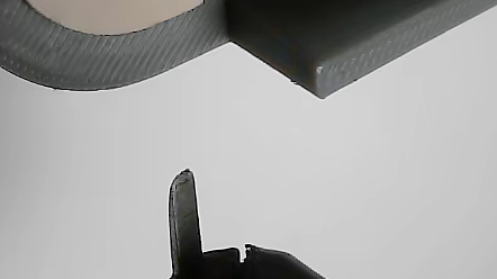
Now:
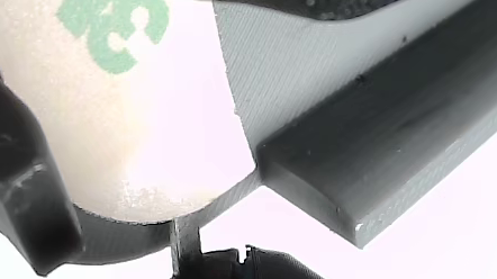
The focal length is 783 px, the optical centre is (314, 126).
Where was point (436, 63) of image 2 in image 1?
out of view
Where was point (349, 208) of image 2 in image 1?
[310, 50]
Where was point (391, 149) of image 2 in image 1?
[362, 6]
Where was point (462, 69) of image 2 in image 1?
out of view
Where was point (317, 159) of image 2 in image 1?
[285, 8]
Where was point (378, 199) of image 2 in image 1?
[343, 46]
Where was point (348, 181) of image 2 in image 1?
[313, 28]
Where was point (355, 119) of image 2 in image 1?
out of view
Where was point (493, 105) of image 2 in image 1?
out of view
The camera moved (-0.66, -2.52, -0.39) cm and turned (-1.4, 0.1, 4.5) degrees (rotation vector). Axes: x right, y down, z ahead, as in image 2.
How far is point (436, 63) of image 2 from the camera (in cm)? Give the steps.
Same point in image 1: out of view, so can't triangulate
Depth by eye ~ 13.8 cm
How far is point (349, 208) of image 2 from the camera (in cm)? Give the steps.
Same point in image 1: (310, 50)
Lens distortion: small
Corrected for the turn = (310, 50) rotated by (1.4, -0.1, -4.5) degrees = (302, 31)
Shift in y = 31 - 208 = -177 px
Pixels from centre = 31 - 126 = -95 px
Depth = (focal length * move down - pixels from centre * move ahead) / shift = (783 * (-2.52) - (-95) * (-0.39)) / (-177) = (-1973.16 - 37.05) / (-177) = -2010.21 / (-177) = 11.4 cm
